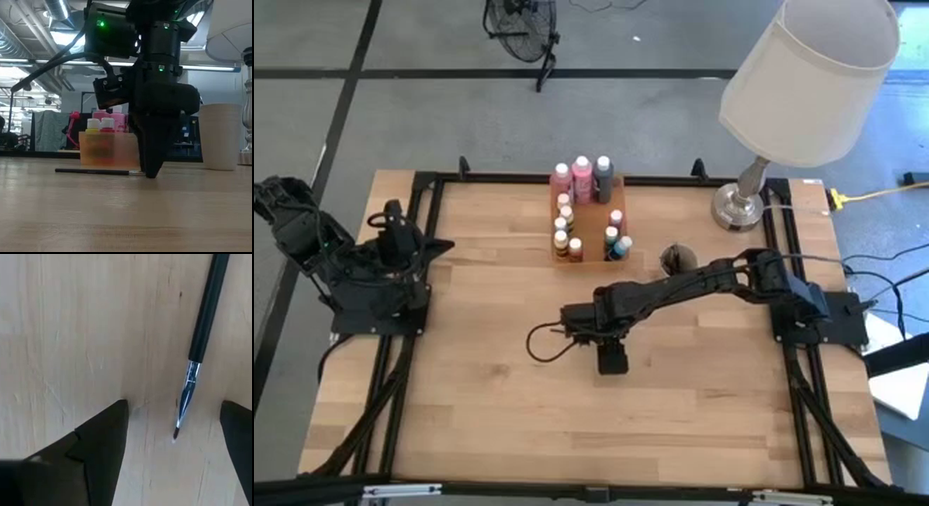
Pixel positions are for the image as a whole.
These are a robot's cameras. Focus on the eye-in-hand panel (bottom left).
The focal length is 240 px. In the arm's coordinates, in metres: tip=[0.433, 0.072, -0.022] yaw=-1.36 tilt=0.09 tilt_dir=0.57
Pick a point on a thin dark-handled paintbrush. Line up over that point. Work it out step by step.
Thin dark-handled paintbrush: at (204, 309)
Where the gripper would land: (178, 411)
Error right in the picture: about 0.006 m
Error up in the picture: about 0.045 m
Picture right, in the arm's axes = (cos(yaw), sin(yaw)) = (cos(-1.36), sin(-1.36)) = (0.209, -0.978)
Picture up, in the arm's axes = (-sin(yaw), cos(yaw)) = (0.978, 0.209)
Move = error right * picture right + error up * picture up = 0.006 * (0.209, -0.978) + 0.045 * (0.978, 0.209) = (0.045, 0.004) m
Target = tip + move = (0.433, 0.072) + (0.045, 0.004) = (0.478, 0.076) m
Length of the move = sqrt(0.045^2 + 0.004^2) = 0.045 m
Lined up already (within 0.02 m)? 0.045 >= 0.02, so no
